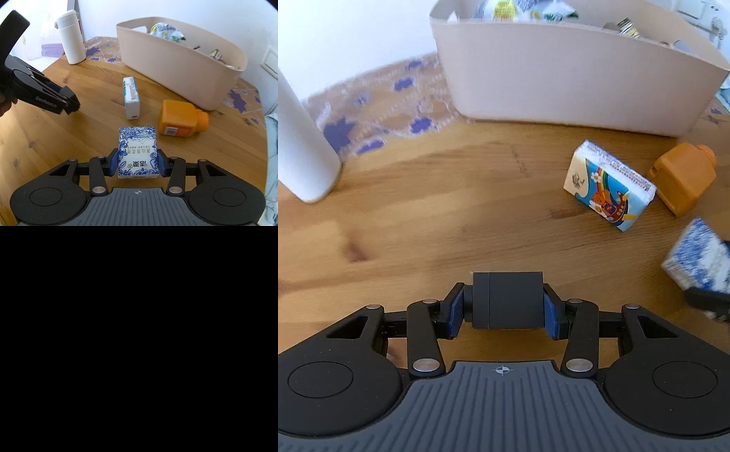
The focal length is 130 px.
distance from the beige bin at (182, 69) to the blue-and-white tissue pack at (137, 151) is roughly 16.1 cm
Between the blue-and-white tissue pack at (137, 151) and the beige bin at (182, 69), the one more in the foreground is the blue-and-white tissue pack.
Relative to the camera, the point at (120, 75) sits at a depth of 29.2 cm.
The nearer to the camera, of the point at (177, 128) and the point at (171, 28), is the point at (177, 128).
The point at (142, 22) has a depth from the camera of 28.7 cm.
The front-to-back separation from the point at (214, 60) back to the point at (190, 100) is 9.4 cm.
